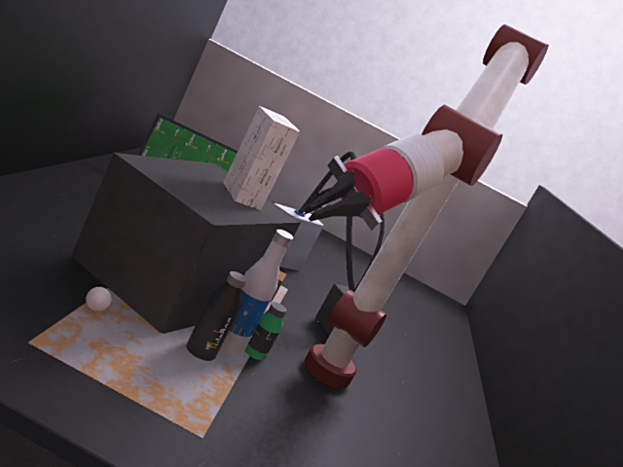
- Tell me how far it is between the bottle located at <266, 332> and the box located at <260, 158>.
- About 31.2 centimeters.
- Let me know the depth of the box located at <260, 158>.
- About 116.3 centimeters.
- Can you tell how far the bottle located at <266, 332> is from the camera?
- About 112.8 centimeters.
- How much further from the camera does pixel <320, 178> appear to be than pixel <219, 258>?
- About 103.1 centimeters.
